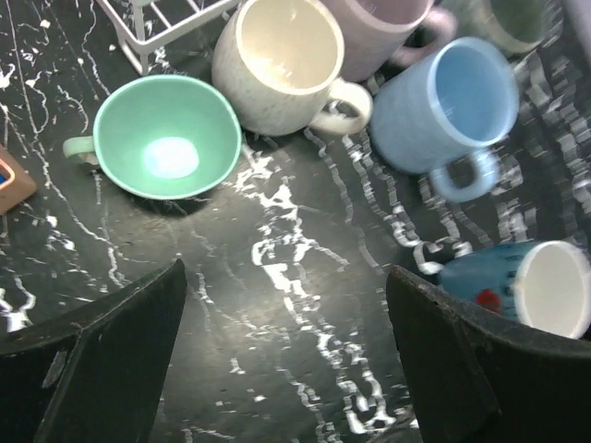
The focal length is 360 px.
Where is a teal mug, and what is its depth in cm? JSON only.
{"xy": [164, 138], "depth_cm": 29.2}
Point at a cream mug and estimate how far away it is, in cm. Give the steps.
Location: (280, 48)
Opposite edges: (212, 67), (341, 67)
Apparent size = 341 − 212 = 129 px
Physical size ≈ 9.4 cm
Distance from the camera = focal length × physical size ÷ apparent size = 360 × 9.4 ÷ 129 = 26.2 cm
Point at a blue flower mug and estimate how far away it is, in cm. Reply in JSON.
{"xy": [441, 113], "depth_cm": 28.4}
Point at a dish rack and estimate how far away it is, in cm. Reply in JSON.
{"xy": [136, 48], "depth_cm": 25.0}
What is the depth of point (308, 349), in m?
0.32
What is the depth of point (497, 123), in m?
0.31
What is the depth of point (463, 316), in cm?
8.8
